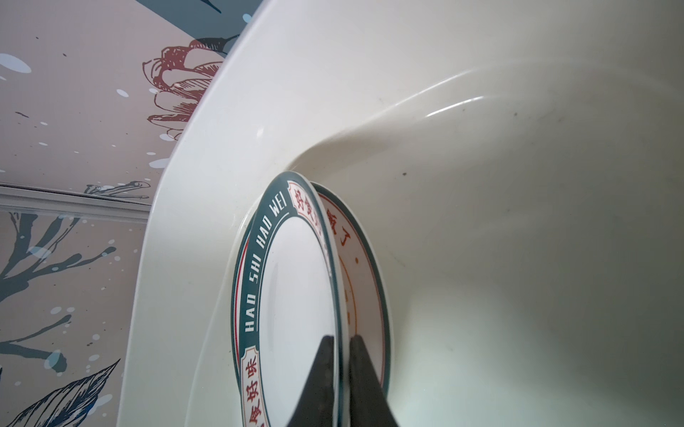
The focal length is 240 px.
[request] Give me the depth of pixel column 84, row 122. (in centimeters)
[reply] 32.2
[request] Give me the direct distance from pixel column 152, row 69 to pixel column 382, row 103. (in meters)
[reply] 0.267
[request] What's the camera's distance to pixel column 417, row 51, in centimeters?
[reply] 9.8
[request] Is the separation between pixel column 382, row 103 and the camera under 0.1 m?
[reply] No
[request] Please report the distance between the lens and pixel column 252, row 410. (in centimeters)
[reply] 17.7
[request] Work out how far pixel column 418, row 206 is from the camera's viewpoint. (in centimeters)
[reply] 13.0
